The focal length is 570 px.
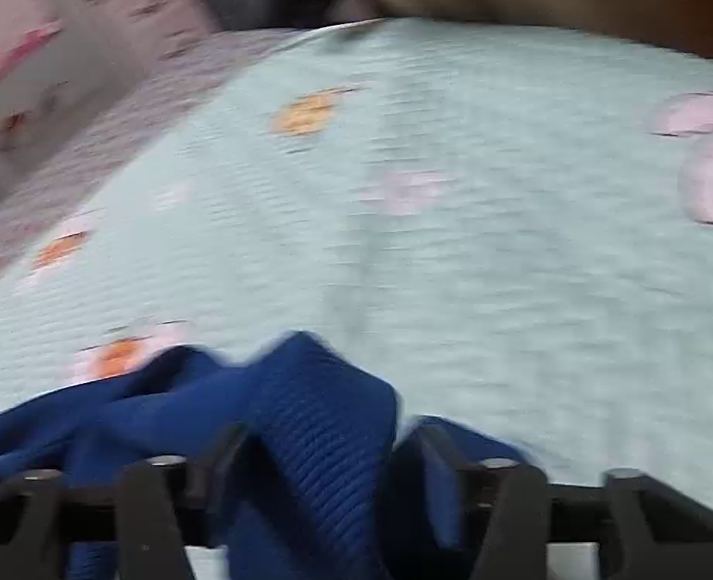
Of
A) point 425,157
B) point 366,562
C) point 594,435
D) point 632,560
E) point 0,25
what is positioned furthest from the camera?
point 0,25

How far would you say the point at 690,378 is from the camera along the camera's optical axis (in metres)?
0.199

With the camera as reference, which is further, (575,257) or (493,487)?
(575,257)

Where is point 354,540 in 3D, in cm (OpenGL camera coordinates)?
(0.0, -6.0, -13.0)

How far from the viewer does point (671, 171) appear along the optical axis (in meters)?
0.281

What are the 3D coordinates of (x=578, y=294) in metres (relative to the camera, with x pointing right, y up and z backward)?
(0.105, -0.002, -0.259)

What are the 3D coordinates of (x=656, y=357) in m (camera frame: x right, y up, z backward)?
(0.124, -0.028, -0.215)

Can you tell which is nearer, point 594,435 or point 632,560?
point 632,560

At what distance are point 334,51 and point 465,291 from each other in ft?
1.805

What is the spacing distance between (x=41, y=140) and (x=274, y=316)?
7.590 feet

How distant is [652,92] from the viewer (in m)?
0.337

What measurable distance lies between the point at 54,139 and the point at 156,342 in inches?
87.20

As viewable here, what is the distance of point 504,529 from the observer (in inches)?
2.85

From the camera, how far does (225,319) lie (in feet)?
1.306

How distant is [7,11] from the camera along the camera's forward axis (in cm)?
187.0

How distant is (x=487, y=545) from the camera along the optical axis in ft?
0.226

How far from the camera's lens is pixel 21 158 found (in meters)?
2.153

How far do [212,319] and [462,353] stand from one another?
0.205 m

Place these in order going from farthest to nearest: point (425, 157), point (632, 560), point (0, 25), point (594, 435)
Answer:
point (0, 25) → point (425, 157) → point (594, 435) → point (632, 560)

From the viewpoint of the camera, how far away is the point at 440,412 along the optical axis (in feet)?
0.827

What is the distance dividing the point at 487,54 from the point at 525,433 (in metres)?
0.395
